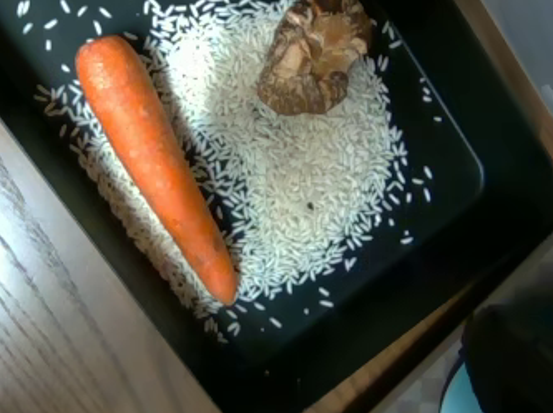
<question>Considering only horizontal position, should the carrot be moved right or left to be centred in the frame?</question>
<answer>right</answer>
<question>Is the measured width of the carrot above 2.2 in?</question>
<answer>no</answer>
